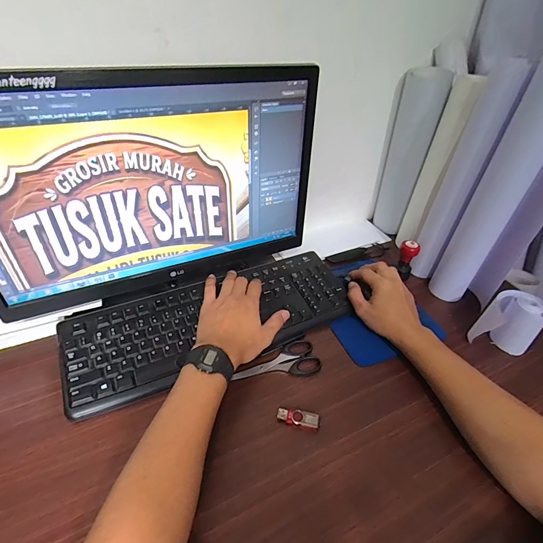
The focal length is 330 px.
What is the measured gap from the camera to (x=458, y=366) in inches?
17.27

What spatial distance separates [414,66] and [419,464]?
0.629 m

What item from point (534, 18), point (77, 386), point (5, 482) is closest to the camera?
point (5, 482)

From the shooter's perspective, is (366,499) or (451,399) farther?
(451,399)

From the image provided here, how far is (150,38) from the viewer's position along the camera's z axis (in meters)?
0.688

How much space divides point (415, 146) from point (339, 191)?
0.215 m

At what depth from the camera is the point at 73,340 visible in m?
0.459

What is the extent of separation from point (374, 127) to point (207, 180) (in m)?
0.424

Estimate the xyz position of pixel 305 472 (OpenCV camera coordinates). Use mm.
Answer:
(38, 229, 378)

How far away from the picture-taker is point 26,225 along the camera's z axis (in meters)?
0.370

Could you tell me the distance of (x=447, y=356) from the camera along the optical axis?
17.87 inches

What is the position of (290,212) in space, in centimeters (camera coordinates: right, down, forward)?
(3.2, -9.5, 53.6)

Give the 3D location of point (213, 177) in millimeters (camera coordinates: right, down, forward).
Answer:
(-78, -124, 440)

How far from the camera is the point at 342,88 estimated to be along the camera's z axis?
708mm

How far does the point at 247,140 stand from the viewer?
0.433m

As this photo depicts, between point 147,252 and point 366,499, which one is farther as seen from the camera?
point 147,252

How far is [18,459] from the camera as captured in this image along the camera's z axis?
0.371m

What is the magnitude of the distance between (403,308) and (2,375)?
0.577m

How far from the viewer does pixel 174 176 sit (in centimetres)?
41.5

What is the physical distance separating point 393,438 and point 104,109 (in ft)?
1.622

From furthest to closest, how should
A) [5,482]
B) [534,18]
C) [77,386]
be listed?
1. [534,18]
2. [77,386]
3. [5,482]

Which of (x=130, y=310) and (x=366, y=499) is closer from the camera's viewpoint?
(x=366, y=499)

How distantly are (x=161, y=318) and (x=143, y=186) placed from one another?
0.647 ft
